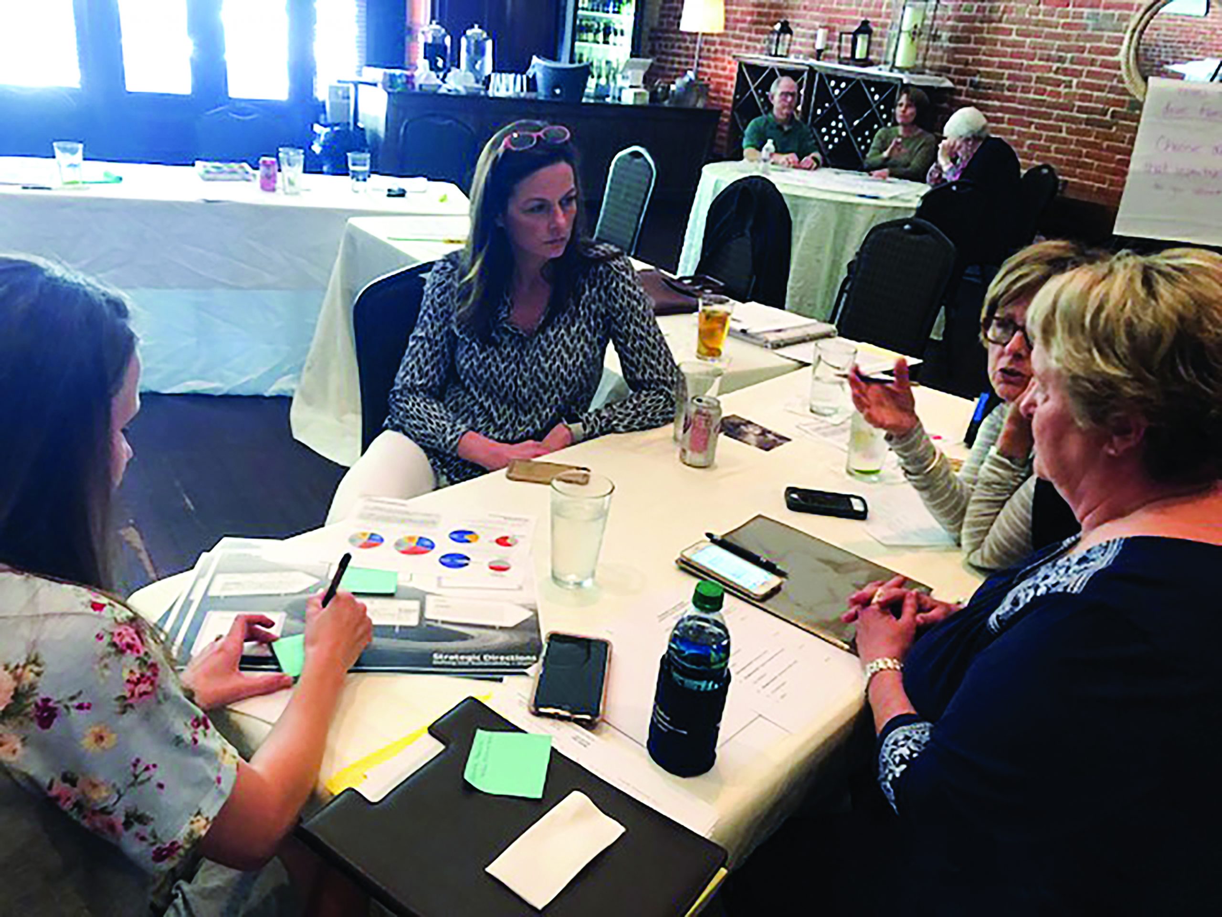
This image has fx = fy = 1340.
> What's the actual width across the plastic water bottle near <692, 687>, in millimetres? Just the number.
64
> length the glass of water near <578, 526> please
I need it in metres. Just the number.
0.134
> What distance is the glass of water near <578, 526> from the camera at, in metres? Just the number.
1.513
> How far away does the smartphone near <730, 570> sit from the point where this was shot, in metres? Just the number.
1.591
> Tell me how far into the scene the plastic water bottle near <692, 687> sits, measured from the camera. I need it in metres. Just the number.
1.235
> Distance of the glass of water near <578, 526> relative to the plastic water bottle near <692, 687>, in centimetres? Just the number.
32.7
